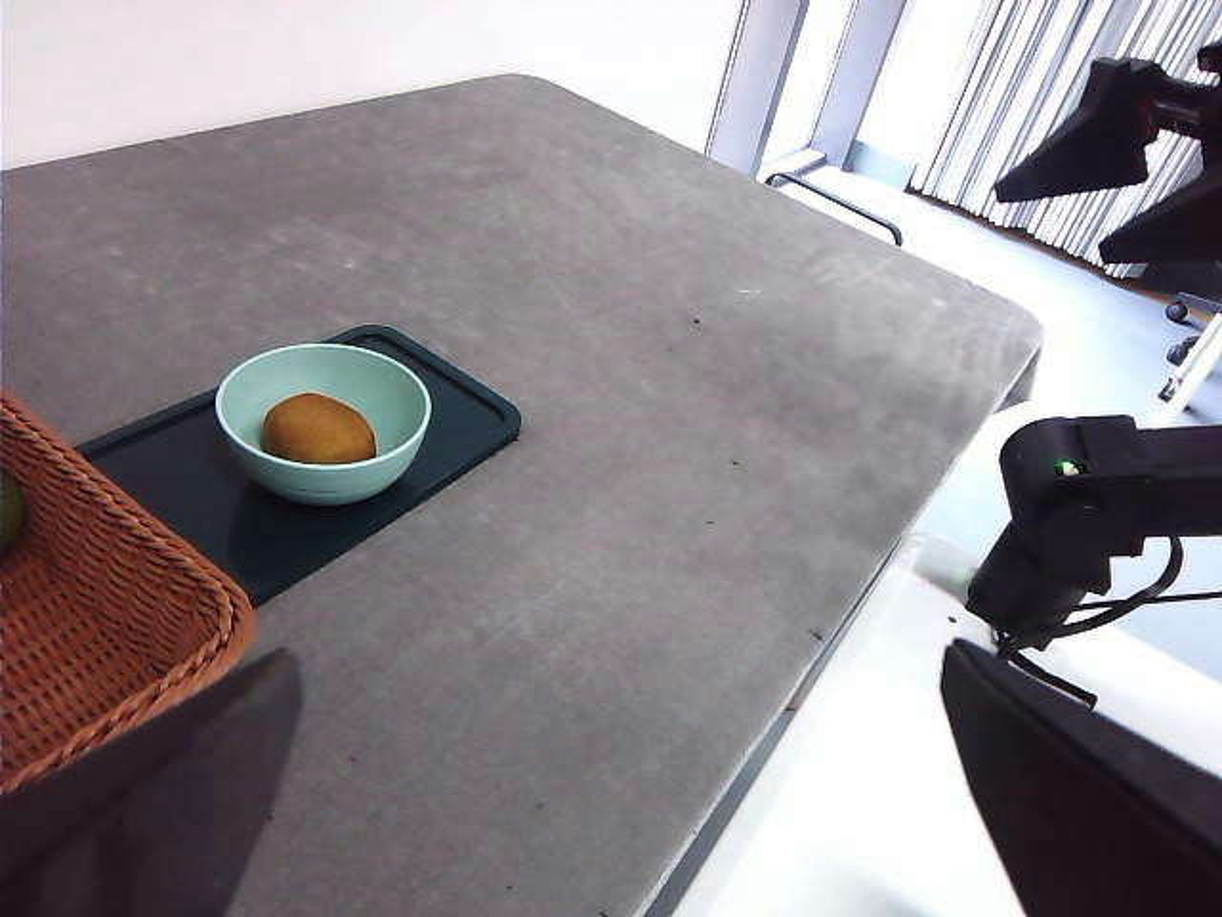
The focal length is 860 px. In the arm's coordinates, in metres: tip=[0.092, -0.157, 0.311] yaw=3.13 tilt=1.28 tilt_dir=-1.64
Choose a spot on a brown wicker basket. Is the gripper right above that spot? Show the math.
Brown wicker basket: at (121, 621)
Going straight down, the gripper lands: below the image
Offset right in the image: about -0.201 m
Offset up in the image: about 0.208 m
Image right, in the arm's axes = (cos(yaw), sin(yaw)) = (cos(3.13), sin(3.13)) = (-1.000, 0.012)
Image up, in the arm's axes = (-sin(yaw), cos(yaw)) = (-0.012, -1.000)
Move = offset right * image right + offset up * image up = -0.201 * (-1.000, 0.012) + 0.208 * (-0.012, -1.000) = (0.199, -0.210) m
Target = tip + move = (0.092, -0.157) + (0.199, -0.210) = (0.291, -0.367) m
Distance to move = sqrt(0.199^2 + (-0.210)^2) = 0.289 m
Lined up (within 0.02 m)? 0.289 >= 0.02, so no
